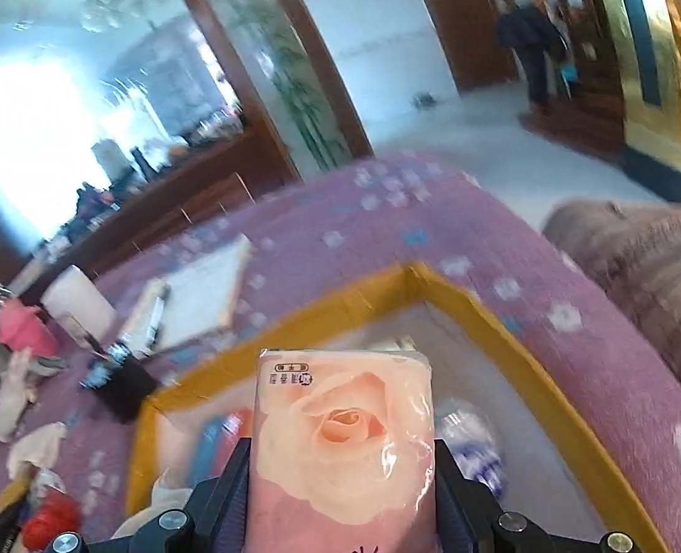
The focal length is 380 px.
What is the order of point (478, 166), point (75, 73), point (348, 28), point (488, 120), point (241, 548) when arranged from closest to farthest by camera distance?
point (241, 548), point (75, 73), point (478, 166), point (488, 120), point (348, 28)

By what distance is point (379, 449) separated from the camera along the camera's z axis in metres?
0.097

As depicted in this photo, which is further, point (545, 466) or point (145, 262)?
point (145, 262)

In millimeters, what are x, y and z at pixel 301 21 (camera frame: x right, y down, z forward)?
(-118, -839, 1029)

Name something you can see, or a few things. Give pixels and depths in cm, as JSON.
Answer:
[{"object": "pink tissue pack", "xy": [341, 478], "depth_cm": 9.1}]

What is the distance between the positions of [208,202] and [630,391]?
118.4cm

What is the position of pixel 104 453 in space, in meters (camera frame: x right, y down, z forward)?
(-0.228, 0.158, 0.284)

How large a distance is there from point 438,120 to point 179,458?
3844 millimetres

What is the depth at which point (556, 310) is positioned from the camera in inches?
8.69

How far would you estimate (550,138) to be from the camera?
2.335 m

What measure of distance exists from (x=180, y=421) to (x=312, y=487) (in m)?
0.213

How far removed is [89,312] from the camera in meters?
0.491

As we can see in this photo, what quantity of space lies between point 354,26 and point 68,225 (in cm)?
381.9

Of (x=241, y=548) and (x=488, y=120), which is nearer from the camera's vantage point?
(x=241, y=548)

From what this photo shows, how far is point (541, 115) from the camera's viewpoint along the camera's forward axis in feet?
8.344

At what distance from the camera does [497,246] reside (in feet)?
0.994

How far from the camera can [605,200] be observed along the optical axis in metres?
0.638

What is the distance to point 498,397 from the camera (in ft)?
0.612
